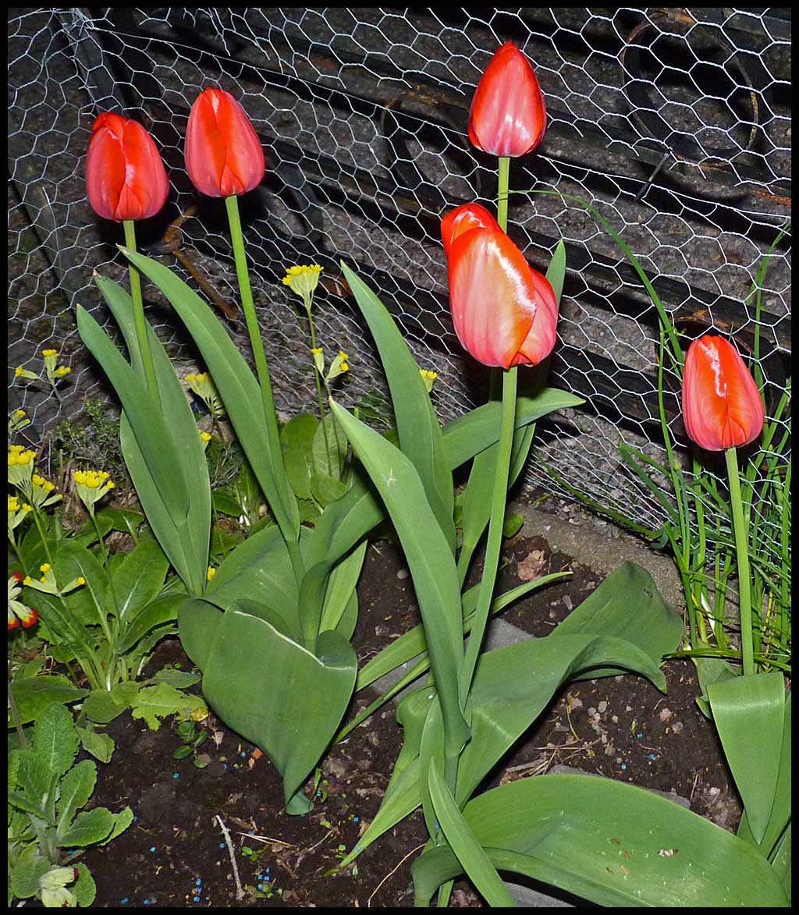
Question: Estimate depth: the green plant stalk at (258,359).
Answer: around 88.6 centimetres

Question: Is the orange-red tulip bloom at (496,294) less than 38 centimetres out from the lens? Yes or no?
Answer: no

Question: Please tell me the depth of the tulip leaf at (608,846) as seen from the camera.
Answer: around 79.5 centimetres

Question: At what distance from the camera does point (466,299) appear?
Answer: around 68.5 centimetres

Question: In this picture, how far from the camera is point (225,746)?
Answer: around 98.1 centimetres

Question: Find the depth of point (110,734).
Answer: around 98.5 centimetres

Question: From where this photo was taken, how far away is point (743,420)?
Answer: around 75.1 centimetres

